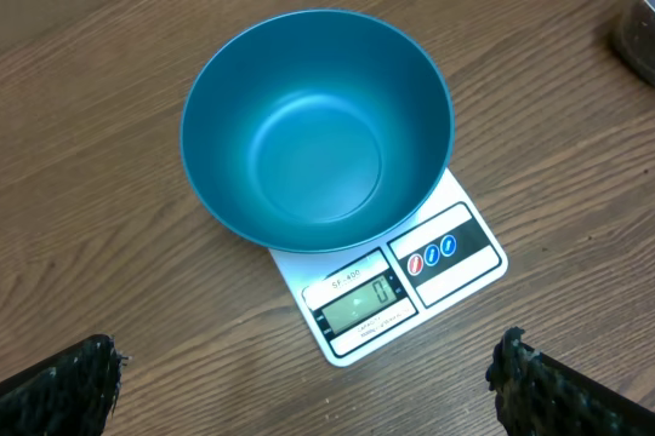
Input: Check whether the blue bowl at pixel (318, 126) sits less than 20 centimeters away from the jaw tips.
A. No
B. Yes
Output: A
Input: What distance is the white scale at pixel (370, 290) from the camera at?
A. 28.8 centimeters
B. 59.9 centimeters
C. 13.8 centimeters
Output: A
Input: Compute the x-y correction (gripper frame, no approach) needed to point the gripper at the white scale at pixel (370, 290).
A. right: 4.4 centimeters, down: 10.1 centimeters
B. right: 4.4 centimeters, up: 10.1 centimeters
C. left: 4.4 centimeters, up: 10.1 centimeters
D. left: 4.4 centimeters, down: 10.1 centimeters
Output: A
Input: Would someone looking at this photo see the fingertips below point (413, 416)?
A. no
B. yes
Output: A
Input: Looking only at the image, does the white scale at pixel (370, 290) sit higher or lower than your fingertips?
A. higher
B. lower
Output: A
